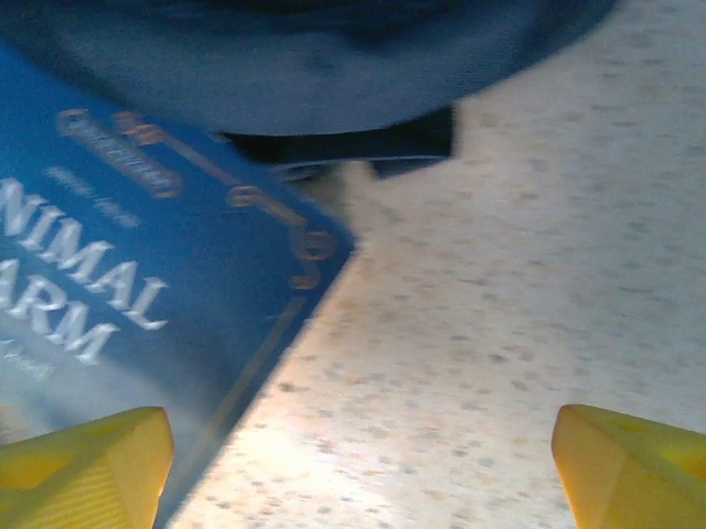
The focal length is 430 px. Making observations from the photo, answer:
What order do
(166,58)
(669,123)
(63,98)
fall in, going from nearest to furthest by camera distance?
(166,58)
(63,98)
(669,123)

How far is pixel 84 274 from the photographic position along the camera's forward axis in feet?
0.397

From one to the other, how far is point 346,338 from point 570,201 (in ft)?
0.284

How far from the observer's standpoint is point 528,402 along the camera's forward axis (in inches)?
5.70

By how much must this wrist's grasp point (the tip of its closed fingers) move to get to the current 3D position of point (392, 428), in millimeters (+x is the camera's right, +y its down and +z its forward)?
(11, 19, 51)

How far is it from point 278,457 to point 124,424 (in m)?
0.074

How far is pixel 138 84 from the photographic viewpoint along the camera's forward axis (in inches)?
3.32

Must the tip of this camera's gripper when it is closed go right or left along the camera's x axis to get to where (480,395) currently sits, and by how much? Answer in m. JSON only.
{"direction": "right", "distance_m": 0.041}

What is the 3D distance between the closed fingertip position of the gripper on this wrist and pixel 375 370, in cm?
5.0

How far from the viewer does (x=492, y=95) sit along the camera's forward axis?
0.453 ft

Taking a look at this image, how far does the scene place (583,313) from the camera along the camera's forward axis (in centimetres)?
14.4

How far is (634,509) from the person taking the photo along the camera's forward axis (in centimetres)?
6.8

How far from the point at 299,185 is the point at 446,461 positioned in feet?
0.340

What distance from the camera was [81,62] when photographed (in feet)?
0.272

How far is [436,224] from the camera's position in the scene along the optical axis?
0.461ft

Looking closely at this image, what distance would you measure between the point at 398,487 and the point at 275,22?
0.139 meters

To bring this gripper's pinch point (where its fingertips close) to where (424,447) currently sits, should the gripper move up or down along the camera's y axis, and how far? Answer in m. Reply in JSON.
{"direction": "down", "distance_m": 0.026}

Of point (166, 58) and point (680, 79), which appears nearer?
point (166, 58)

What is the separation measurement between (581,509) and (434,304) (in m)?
0.071

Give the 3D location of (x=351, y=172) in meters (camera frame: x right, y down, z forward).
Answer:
(-0.001, -0.031, 0.139)

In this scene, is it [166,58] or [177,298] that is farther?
[177,298]

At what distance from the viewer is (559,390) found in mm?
145

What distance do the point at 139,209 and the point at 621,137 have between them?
0.152m

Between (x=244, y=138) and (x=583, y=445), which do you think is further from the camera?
(x=244, y=138)

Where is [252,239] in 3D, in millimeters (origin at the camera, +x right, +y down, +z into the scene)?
(-29, -8, 121)

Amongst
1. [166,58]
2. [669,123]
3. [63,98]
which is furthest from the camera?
[669,123]

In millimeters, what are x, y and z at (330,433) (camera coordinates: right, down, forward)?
(-8, 55, 144)
